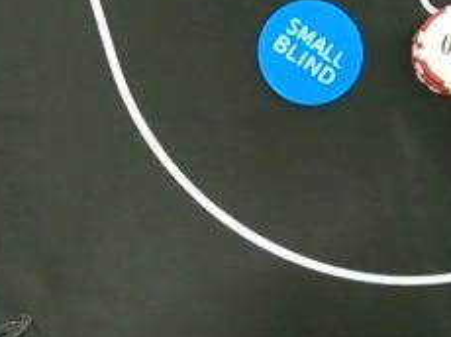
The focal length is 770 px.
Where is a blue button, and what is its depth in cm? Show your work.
Location: (310, 51)
Opposite edges: (257, 52), (361, 52)
Span in pixels = 361 − 257 = 104 px
Real span ≈ 5.0 cm
Distance = focal length × real span ÷ span in pixels = 770 × 5.0 ÷ 104 = 37.0 cm
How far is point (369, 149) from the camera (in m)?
0.37
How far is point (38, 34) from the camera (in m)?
0.36
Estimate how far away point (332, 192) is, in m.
0.37
